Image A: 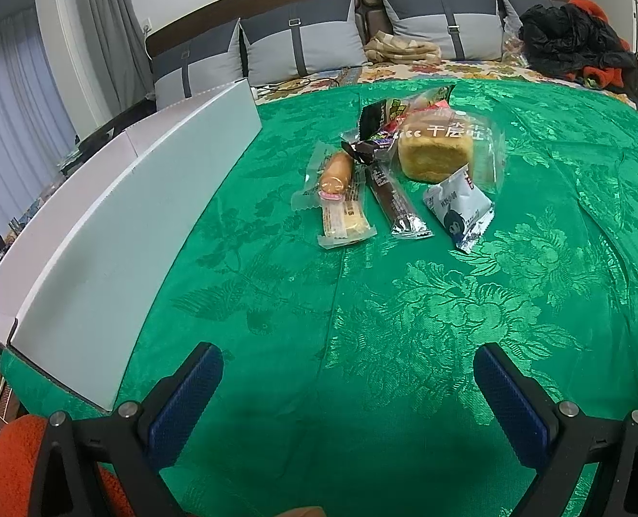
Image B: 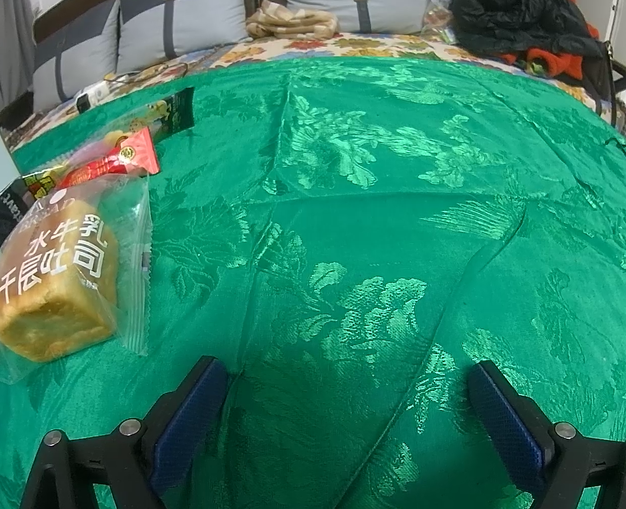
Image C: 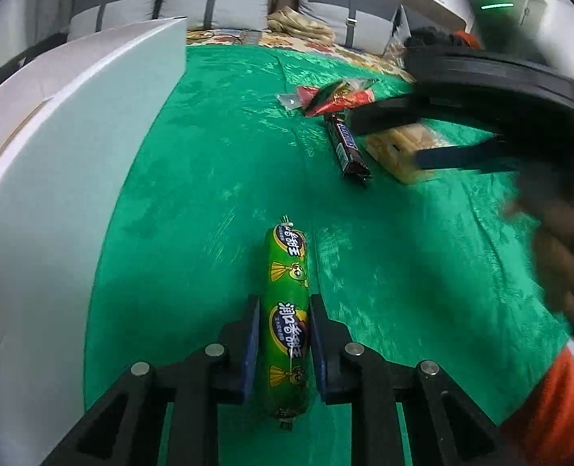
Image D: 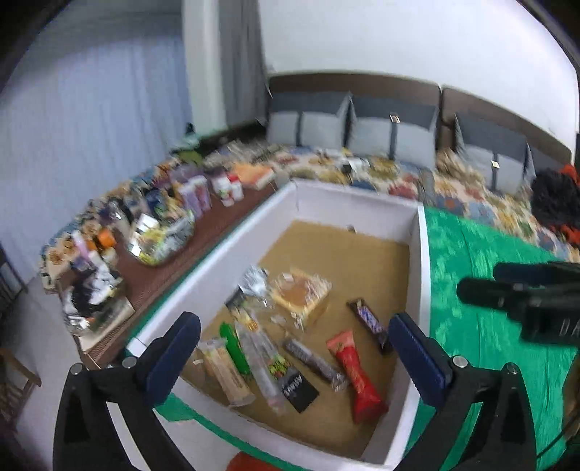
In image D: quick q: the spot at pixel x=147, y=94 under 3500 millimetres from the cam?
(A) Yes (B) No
A

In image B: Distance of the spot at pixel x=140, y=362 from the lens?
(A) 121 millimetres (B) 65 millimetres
A

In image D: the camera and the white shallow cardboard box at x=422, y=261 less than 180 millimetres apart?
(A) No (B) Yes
A

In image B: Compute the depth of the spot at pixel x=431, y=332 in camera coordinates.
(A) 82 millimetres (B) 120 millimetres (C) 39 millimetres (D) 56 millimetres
B

